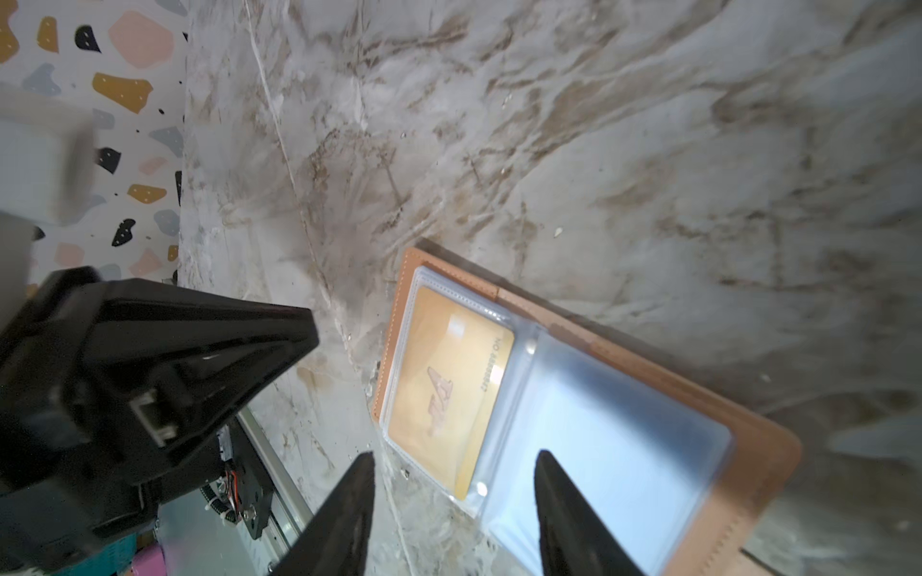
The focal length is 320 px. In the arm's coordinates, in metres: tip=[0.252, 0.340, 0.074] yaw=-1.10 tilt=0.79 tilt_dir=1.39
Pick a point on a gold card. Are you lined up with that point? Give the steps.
Gold card: pixel (459, 346)
Spot straight below the gripper: (536, 412)
Offset right in the picture ≈ -0.040 m
Offset up in the picture ≈ 0.021 m
Picture right, in the arm's axes = (cos(yaw), sin(yaw)) = (cos(-1.10), sin(-1.10)) = (0.454, -0.891)
Picture up, in the arm's axes = (-sin(yaw), cos(yaw)) = (0.891, 0.454)
Move = offset right × picture right + offset up × picture up = -0.040 × (0.454, -0.891) + 0.021 × (0.891, 0.454) = (0.001, 0.045) m
Target = tip + move = (0.252, 0.340) + (0.001, 0.045) = (0.253, 0.385) m
Distance to move = √(0.001² + 0.045²) = 0.045 m
Lined up (within 0.02 m)? 0.045 ≥ 0.02, so no
